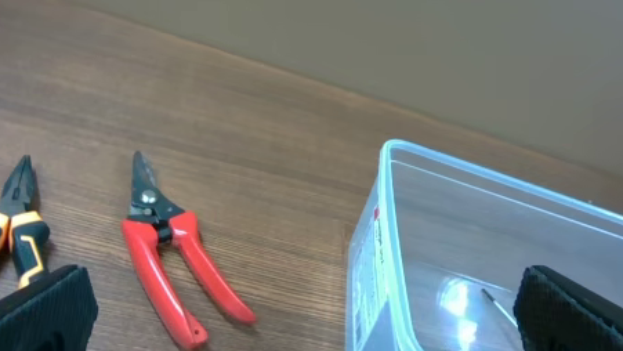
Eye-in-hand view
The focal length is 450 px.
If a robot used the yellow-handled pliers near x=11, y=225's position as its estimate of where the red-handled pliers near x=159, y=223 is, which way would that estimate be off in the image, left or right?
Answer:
left
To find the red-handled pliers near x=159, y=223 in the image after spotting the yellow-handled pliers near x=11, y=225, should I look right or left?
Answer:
right
